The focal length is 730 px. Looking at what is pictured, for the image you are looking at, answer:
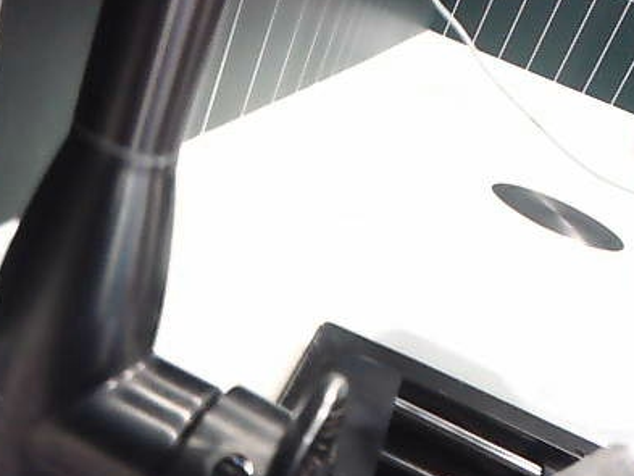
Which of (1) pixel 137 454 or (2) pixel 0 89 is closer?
(1) pixel 137 454

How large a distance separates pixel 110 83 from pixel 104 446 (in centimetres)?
8.0

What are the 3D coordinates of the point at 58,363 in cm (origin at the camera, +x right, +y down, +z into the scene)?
(-5.8, 2.8, 16.6)

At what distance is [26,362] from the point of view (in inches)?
6.55

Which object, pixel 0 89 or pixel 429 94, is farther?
pixel 429 94

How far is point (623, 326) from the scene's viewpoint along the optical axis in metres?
0.617

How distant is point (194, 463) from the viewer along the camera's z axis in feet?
0.526

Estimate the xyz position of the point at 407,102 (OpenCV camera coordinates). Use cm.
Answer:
(14.6, -21.8, 118.7)

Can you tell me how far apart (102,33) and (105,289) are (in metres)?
0.054

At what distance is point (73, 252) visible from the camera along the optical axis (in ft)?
0.518

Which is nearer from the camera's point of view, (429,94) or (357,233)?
(357,233)

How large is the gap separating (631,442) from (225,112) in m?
0.334

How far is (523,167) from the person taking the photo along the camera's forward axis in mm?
1065

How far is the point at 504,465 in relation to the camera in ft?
1.255

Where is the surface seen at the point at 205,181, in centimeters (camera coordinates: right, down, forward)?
(-7.3, -3.7, 48.2)

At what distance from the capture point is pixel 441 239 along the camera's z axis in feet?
2.133

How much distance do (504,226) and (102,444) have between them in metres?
0.647

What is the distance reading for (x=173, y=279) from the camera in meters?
0.413

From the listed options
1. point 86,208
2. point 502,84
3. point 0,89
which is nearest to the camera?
point 86,208

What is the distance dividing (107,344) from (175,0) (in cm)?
7.6

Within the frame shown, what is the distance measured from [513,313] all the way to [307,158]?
268 millimetres

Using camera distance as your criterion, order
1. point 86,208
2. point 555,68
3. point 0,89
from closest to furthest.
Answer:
point 86,208 < point 0,89 < point 555,68

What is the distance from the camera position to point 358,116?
0.962 metres
